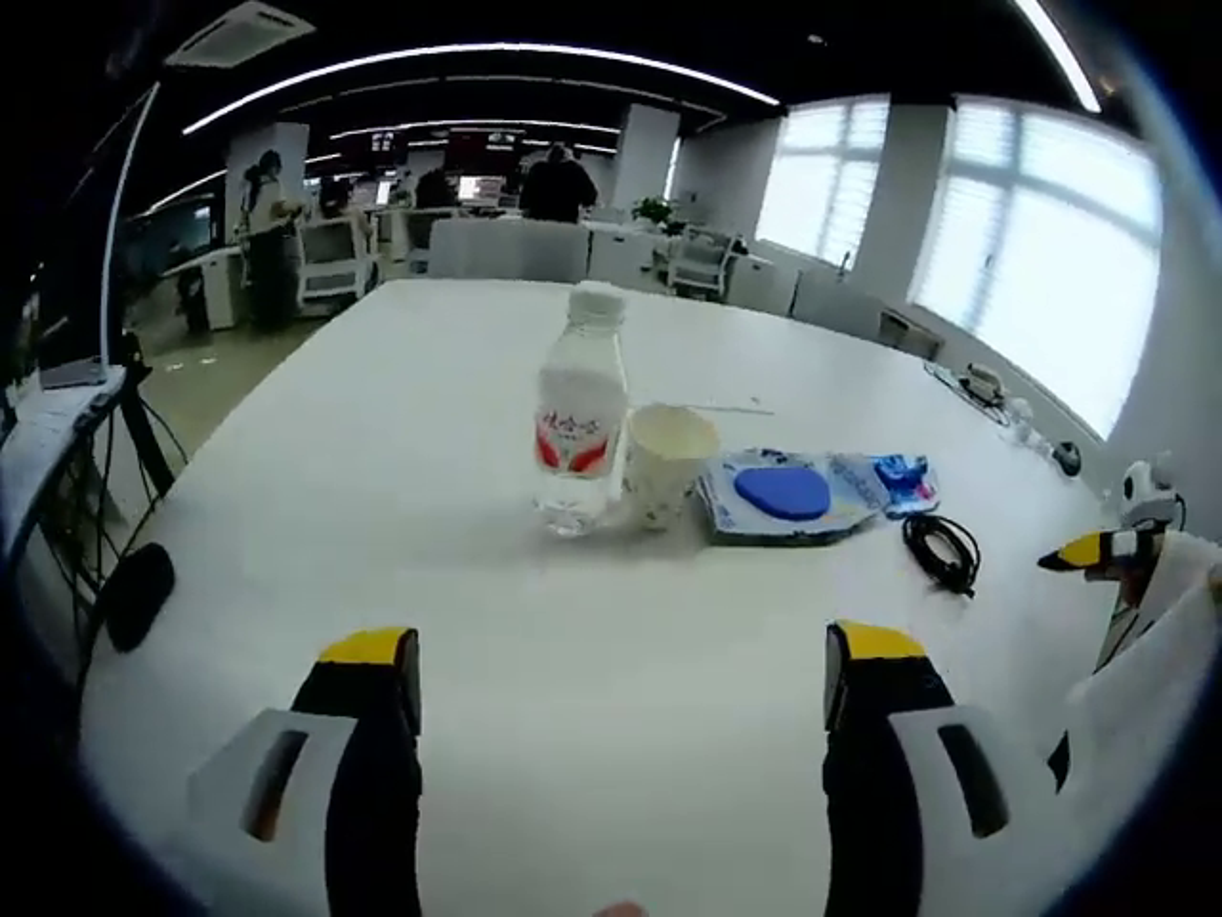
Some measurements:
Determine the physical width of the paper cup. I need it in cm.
About 5.2cm.
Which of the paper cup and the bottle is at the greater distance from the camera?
The paper cup.
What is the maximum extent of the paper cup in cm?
About 9.4cm.
